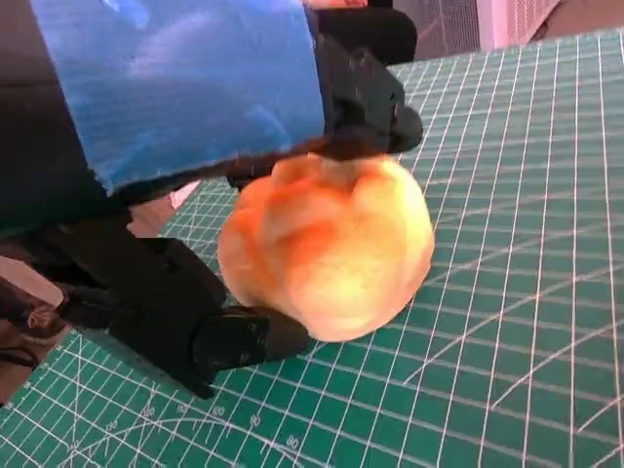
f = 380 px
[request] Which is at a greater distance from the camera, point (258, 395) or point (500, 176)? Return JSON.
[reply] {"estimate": "point (500, 176)"}
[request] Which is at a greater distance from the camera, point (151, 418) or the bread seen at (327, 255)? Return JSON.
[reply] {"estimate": "point (151, 418)"}
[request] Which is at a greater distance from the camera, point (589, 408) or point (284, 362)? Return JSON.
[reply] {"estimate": "point (284, 362)"}
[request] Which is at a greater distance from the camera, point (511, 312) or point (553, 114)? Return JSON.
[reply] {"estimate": "point (553, 114)"}
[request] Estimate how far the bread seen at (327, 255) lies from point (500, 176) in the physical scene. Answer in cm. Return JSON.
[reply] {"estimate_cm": 9.6}
